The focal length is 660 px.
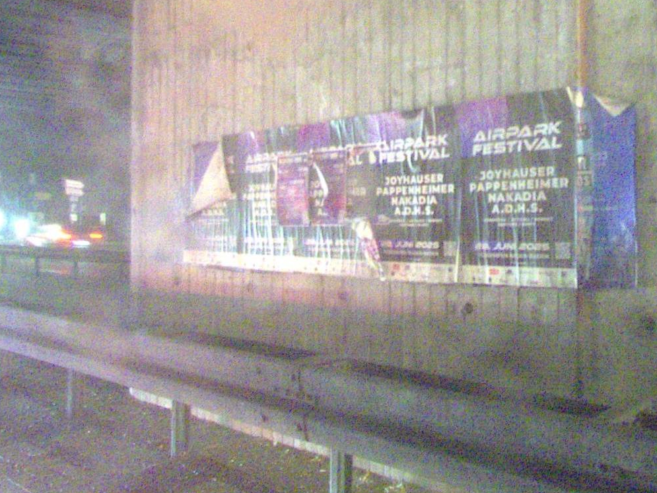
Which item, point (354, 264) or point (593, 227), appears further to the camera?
point (354, 264)

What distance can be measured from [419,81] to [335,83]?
1.88 ft

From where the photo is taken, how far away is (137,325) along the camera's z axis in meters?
9.15

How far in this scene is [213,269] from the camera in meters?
4.47

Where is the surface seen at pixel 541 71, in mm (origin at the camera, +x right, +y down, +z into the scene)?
(921, -735, 2745)

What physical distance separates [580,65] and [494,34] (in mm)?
465

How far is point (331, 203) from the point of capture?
366 cm

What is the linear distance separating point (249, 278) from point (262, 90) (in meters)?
1.13

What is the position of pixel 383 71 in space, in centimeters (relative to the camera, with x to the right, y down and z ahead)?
(29, -89, 340)

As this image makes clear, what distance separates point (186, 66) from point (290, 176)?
4.49ft

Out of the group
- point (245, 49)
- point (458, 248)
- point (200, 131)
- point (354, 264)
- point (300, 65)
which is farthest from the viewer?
point (200, 131)

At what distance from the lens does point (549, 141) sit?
276 cm

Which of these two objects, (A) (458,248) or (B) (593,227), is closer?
(B) (593,227)

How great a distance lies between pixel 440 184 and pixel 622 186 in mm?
895

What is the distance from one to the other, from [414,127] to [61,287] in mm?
13670

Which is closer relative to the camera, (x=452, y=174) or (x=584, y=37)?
(x=584, y=37)

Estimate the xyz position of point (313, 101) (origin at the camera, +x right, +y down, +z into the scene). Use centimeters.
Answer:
(-8, -80, 375)

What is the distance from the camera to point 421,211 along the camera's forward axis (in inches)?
127

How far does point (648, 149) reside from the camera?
2.47 m

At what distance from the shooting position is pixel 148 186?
5.03 m

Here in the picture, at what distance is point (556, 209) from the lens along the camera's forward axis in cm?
272

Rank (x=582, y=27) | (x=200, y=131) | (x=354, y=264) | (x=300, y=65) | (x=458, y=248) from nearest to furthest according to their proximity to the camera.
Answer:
1. (x=582, y=27)
2. (x=458, y=248)
3. (x=354, y=264)
4. (x=300, y=65)
5. (x=200, y=131)

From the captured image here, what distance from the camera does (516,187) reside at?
113 inches
